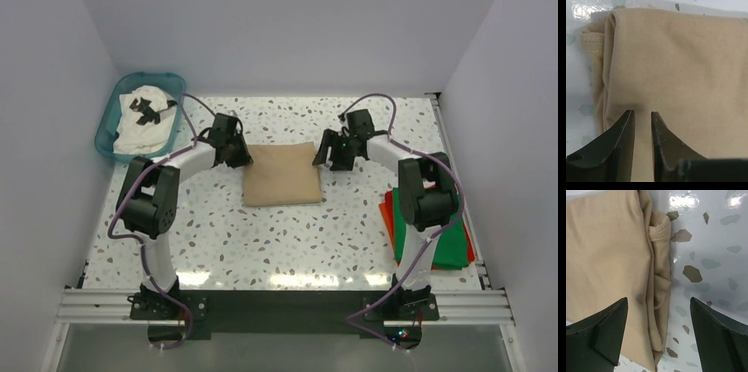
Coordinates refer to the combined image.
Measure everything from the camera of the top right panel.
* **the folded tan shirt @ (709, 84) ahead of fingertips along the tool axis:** 41 mm
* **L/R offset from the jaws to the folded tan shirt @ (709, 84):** right by 58 mm
